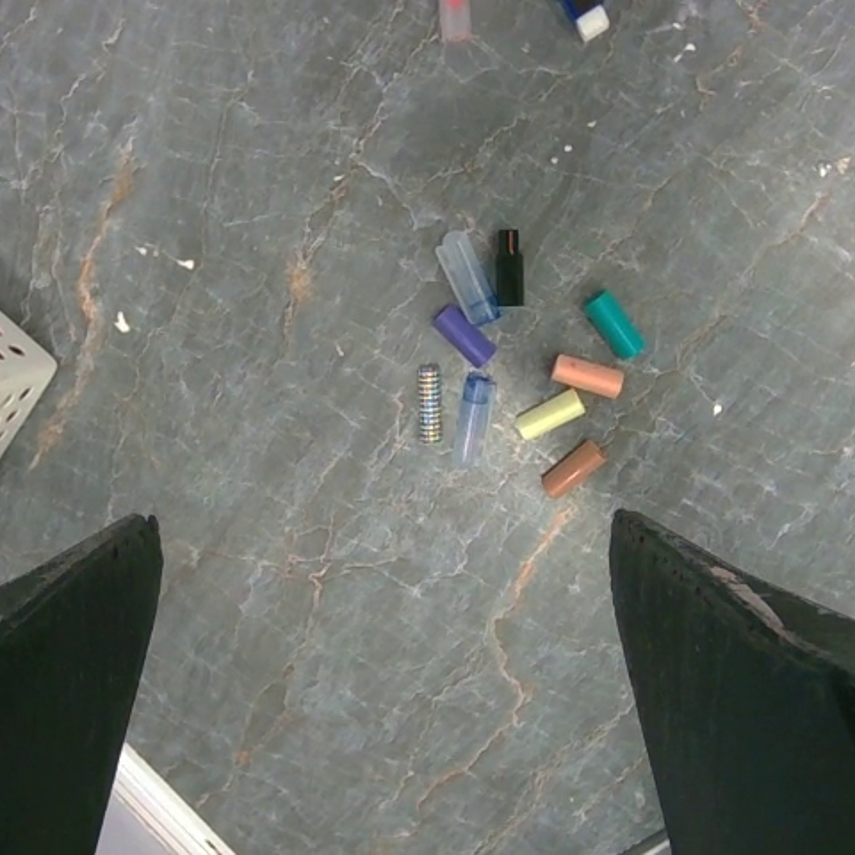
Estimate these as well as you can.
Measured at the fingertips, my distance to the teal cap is 21.9cm.
